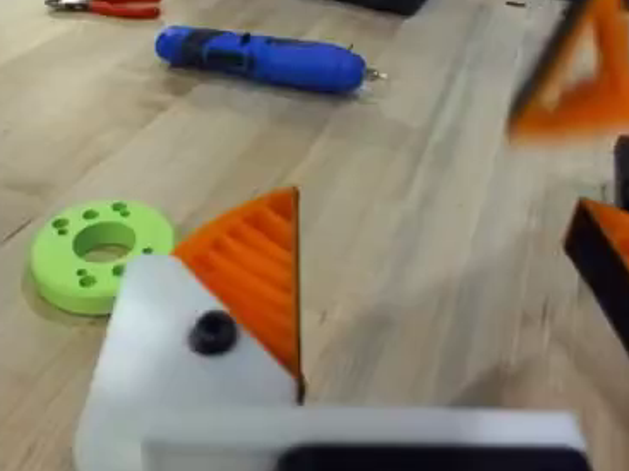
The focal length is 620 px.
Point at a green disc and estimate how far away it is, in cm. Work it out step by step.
Position in the image: (103, 232)
Edges: (45, 299), (142, 204)
Apparent size = √((142 - 45)² + (299 - 204)²) = 136 px
Actual size ≈ 8.7 cm
Depth = focal length · actual size / apparent size = 620 · 8.7 / 136 = 39.7 cm
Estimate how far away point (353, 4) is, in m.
0.810
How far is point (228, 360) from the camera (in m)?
0.121
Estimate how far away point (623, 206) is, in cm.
48.3
